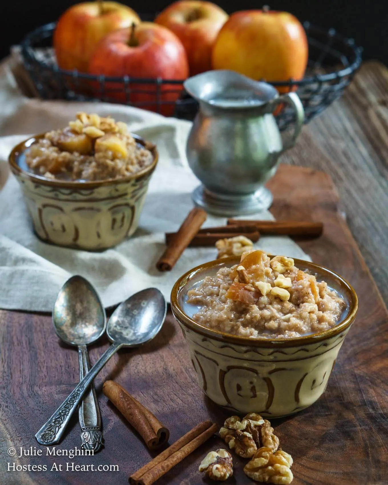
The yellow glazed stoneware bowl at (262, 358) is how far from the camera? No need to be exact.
Around 497 mm
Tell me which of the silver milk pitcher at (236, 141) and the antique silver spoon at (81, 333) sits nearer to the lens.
The antique silver spoon
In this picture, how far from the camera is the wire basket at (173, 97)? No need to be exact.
Around 892 mm
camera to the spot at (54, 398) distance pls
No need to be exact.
Around 537 mm
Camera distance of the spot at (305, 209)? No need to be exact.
Around 774 mm
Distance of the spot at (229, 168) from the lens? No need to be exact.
Around 745 mm
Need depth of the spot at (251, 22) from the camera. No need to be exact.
Around 846 mm
